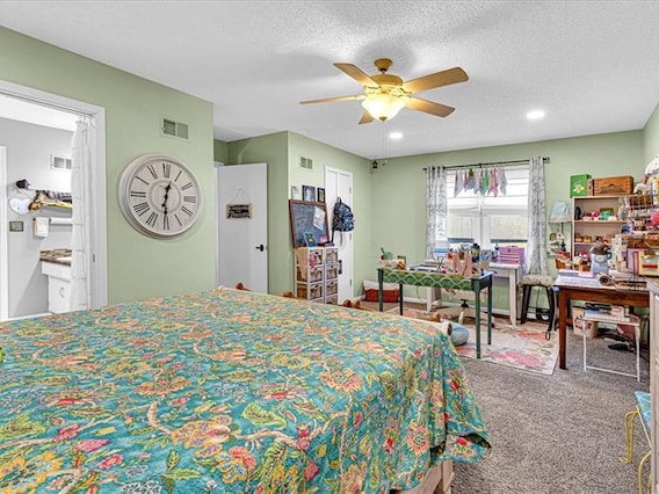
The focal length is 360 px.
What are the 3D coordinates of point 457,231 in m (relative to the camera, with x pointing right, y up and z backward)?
(2.07, 0.25, -5.84)

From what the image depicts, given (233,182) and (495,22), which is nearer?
(495,22)

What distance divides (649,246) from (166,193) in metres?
4.26

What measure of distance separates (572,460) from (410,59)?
9.00 ft

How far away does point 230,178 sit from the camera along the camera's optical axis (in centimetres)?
506

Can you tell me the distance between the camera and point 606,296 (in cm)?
291

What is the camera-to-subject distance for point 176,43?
2537mm

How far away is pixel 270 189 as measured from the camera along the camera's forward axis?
4.85m

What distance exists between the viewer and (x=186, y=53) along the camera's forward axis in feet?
8.80

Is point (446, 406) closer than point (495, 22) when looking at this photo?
Yes

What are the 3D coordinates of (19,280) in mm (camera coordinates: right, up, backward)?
(-3761, -400, -4497)

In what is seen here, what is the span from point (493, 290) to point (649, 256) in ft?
8.07

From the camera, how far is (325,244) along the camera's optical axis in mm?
5299

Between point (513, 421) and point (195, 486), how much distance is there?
2.33m

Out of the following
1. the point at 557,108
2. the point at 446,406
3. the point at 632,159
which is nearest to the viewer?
the point at 446,406

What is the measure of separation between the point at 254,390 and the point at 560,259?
196 inches

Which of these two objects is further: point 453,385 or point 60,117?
point 60,117

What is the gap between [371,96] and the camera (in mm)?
2641

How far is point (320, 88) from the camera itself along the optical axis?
3.28m

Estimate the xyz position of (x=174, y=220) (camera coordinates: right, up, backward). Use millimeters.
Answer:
(-1429, 242, -3398)

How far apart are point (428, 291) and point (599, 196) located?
2396 millimetres

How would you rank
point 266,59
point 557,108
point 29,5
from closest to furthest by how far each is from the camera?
point 29,5 < point 266,59 < point 557,108

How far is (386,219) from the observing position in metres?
6.51
